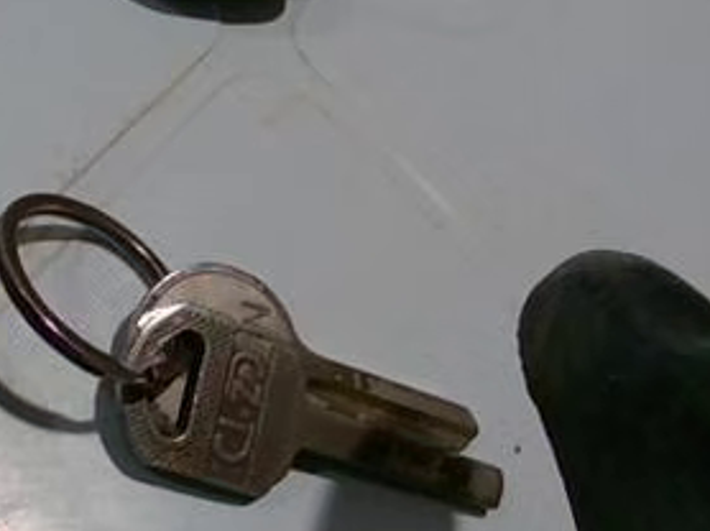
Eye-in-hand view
<question>From the camera's viewpoint, is the surface at [113, 366] closer in than the surface at [305, 105]?</question>
<answer>yes</answer>
<question>hey which is further back, the surface at [317, 231] or the surface at [47, 529]
Answer in a sentence.</question>
<answer>Out of the surface at [317, 231] and the surface at [47, 529], the one further from the camera is the surface at [317, 231].</answer>
<question>Depth estimate for the surface at [8, 208], please. I need it in cm. Answer in a sentence.</question>
<answer>From the viewpoint of this photo, the surface at [8, 208] is 11 centimeters away.</answer>
<question>Depth to the surface at [466, 146], please. I need it in cm. Answer in a sentence.</question>
<answer>Seen from the camera, the surface at [466, 146] lies at a depth of 16 centimeters.</answer>
<question>If I'm looking through this camera, how far away is the surface at [29, 233]? I need it in cm. Answer in a sentence.</question>
<answer>Seen from the camera, the surface at [29, 233] lies at a depth of 11 centimeters.</answer>
<question>Distance from the surface at [47, 529] to the surface at [305, 105]? I need it in cm. Answer in a sentence.</question>
<answer>The vector from the surface at [305, 105] to the surface at [47, 529] has a length of 7 centimeters.</answer>
<question>I need the actual distance from the surface at [317, 231] to the surface at [29, 233], not the on-screen one. I need it in cm. Answer in a sentence.</question>
<answer>The distance of the surface at [317, 231] from the surface at [29, 233] is about 4 centimeters.</answer>
